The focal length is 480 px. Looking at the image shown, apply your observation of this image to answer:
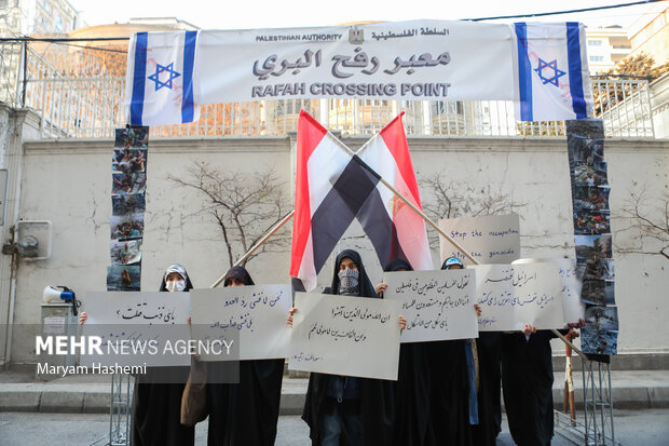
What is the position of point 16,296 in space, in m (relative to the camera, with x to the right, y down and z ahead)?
(-5.60, 1.29, 8.48)

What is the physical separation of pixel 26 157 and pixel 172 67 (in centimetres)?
567

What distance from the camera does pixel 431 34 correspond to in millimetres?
4883

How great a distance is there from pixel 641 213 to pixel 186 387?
28.0ft

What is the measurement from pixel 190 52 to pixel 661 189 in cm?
851

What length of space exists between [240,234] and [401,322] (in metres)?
5.53

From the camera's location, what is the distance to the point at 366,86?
4840 millimetres

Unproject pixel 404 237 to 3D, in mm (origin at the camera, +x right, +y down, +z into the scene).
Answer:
(651, 131, 4500)

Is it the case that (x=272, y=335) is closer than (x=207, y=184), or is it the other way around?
(x=272, y=335)

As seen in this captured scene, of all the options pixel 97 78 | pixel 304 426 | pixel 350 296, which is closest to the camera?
pixel 350 296

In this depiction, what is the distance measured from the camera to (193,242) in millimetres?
8586

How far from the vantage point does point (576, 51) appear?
16.0 ft

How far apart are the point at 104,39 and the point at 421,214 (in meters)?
5.11

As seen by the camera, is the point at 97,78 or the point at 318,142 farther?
the point at 97,78

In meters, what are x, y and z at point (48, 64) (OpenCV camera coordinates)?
(-5.81, -3.22, 9.76)

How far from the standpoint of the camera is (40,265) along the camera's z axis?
28.1ft

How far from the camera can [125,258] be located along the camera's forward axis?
475cm

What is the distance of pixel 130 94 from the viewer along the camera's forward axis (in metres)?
4.84

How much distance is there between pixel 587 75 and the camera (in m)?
4.81

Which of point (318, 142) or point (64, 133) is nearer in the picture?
point (318, 142)

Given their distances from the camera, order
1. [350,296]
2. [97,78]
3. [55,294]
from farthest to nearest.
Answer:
[97,78] → [55,294] → [350,296]

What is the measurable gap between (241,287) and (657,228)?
26.9 ft

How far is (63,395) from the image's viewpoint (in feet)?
21.6
